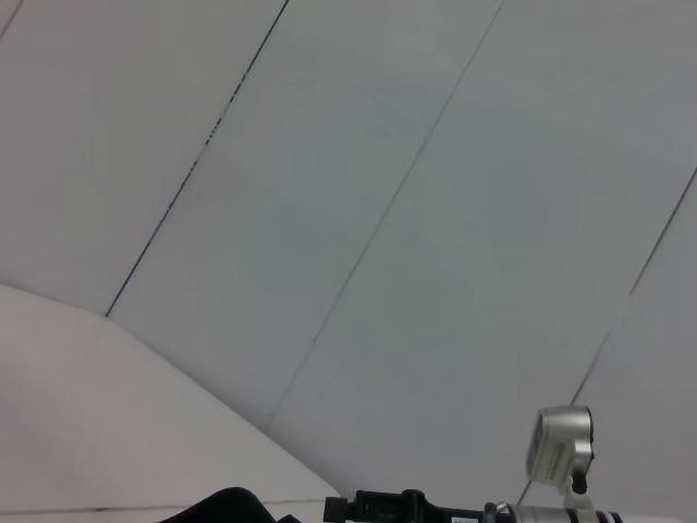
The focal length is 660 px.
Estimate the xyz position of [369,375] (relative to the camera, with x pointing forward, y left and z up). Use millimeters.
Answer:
(966, -42, -160)

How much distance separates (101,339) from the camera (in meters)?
1.011

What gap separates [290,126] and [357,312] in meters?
0.347

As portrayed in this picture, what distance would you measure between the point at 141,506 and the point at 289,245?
0.560m

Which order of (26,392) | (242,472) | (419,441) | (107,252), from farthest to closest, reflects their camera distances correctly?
(107,252)
(419,441)
(242,472)
(26,392)

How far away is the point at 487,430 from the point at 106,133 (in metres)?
0.722

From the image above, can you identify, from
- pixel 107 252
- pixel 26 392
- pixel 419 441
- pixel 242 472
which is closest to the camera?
pixel 26 392

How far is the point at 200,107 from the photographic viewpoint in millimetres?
1136

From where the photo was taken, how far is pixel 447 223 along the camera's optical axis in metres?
0.978

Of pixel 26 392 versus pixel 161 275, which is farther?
pixel 161 275

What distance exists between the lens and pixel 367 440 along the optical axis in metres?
0.944

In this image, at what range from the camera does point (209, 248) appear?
1120 millimetres

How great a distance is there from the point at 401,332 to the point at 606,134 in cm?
39.6

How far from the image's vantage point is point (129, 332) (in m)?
1.138

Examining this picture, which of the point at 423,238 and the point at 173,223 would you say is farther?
the point at 173,223

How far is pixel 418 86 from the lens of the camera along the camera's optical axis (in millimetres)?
1051

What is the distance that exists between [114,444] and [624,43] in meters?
0.844

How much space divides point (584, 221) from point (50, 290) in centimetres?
81.9

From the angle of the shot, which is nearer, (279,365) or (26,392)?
(26,392)

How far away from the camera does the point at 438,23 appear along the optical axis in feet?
3.492

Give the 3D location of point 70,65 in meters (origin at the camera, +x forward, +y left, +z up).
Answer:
(0.976, 0.394, 0.291)

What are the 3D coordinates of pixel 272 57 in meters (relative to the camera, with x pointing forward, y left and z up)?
(1.168, 0.120, 0.365)

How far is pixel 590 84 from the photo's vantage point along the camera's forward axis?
0.951m
